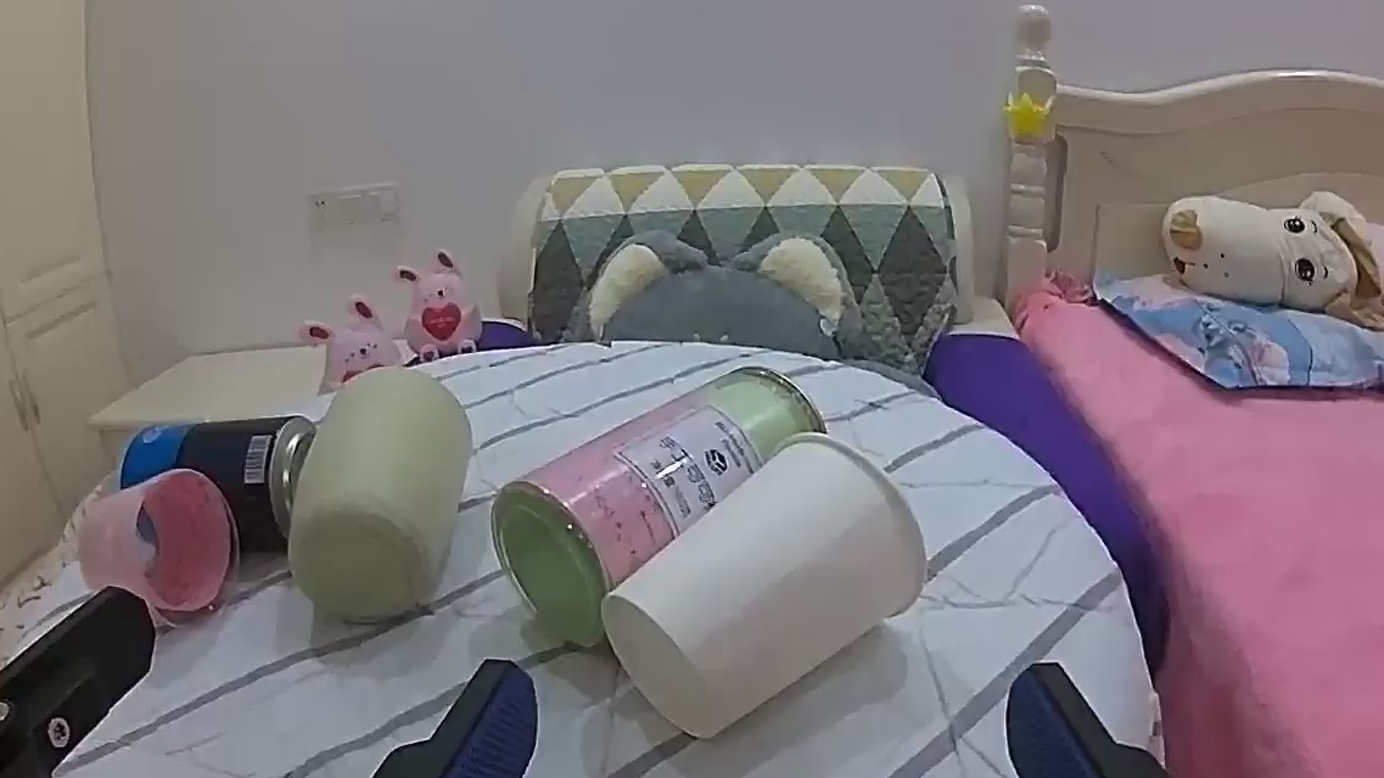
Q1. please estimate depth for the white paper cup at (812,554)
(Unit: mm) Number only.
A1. 218

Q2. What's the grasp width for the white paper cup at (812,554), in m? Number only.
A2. 0.057

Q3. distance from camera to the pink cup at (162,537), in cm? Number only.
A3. 23.9

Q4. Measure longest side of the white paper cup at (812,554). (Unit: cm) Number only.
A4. 9.9

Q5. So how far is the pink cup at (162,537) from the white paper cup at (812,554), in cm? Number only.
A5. 26.8

